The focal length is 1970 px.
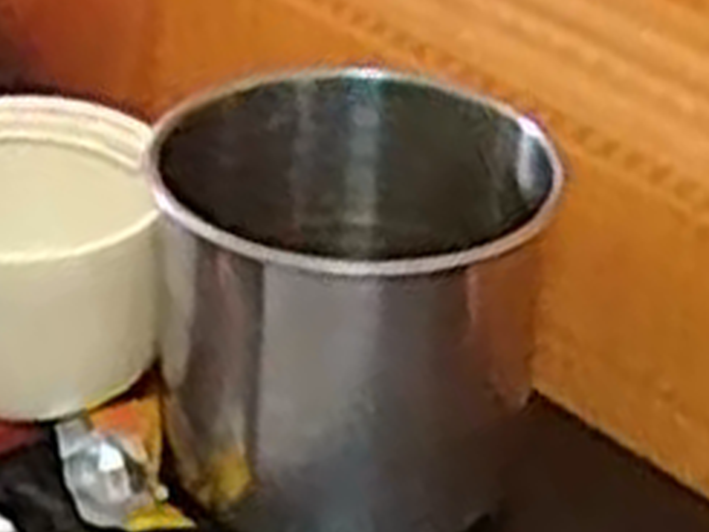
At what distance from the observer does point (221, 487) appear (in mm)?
409

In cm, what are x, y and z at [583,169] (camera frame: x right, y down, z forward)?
(5.2, -2.2, 44.4)

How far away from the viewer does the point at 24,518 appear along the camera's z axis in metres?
0.413

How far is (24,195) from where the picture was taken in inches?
17.93

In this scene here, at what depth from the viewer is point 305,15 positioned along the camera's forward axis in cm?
50.1

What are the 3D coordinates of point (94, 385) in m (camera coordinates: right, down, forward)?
(-0.057, 0.026, 0.429)

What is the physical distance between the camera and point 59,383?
1.393 ft

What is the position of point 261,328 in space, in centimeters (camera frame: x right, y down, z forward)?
(-1.8, 1.2, 39.1)

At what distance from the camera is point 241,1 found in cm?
51.5

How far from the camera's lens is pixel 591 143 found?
440mm

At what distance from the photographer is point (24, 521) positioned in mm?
412

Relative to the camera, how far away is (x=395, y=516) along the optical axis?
0.414 m
